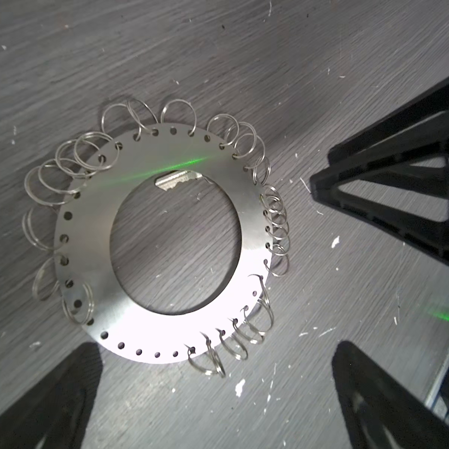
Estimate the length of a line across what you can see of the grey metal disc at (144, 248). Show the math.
Physical span ≈ 13.8 cm
Edges: (56, 271), (264, 218)
Span in the image = sqrt((264 - 56)^2 + (271 - 218)^2) = 215 px
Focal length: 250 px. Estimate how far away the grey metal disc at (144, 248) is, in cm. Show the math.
Distance = focal length * physical span / span in the image = 250 * 13.8 / 215 = 16.0 cm
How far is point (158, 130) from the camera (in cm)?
16.0
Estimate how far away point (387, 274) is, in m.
0.253
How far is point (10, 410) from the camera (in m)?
0.062
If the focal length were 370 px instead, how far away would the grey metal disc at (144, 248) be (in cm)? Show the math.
Distance = focal length * physical span / span in the image = 370 * 13.8 / 215 = 23.7 cm
